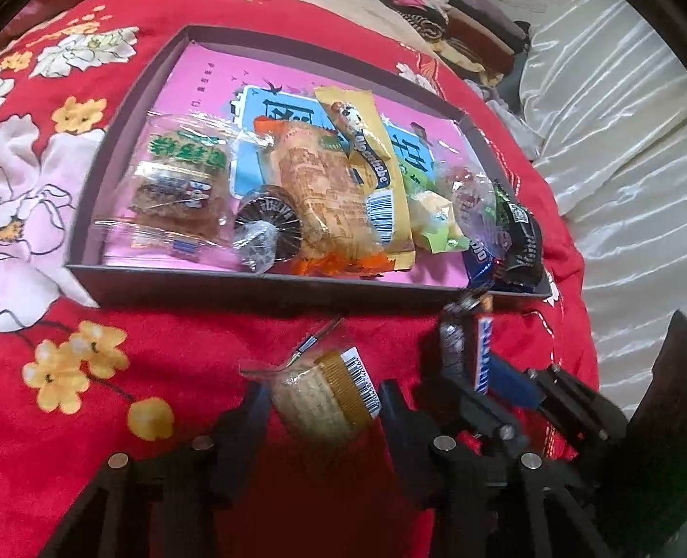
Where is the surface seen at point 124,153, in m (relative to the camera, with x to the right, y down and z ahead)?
(-0.104, -0.065, 0.106)

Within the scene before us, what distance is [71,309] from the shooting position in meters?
0.073

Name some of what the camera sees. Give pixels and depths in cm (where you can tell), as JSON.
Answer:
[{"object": "red blanket", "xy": [93, 461], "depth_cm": 6.2}, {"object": "shallow brown box", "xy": [261, 287], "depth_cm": 10.2}, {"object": "clear-wrapped pale cracker pack", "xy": [322, 401]}]

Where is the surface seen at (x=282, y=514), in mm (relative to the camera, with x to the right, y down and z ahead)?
(-23, 94, 90)

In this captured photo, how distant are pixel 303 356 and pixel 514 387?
0.118 metres

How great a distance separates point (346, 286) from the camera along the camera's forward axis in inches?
4.43

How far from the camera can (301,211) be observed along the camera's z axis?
0.403 feet

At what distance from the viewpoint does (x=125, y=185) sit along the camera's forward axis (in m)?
0.088

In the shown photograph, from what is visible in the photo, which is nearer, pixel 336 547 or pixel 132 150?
pixel 336 547

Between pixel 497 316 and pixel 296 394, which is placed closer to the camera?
pixel 296 394

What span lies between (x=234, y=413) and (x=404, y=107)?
12.03 inches

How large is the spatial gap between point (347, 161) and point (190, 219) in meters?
0.089

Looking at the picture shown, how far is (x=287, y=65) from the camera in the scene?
0.211m

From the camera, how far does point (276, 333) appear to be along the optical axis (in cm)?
11.7

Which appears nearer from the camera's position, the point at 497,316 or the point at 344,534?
the point at 344,534

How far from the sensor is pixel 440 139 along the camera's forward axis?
0.271 meters

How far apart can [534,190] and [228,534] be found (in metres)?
0.471

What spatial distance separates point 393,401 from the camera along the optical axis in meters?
0.099
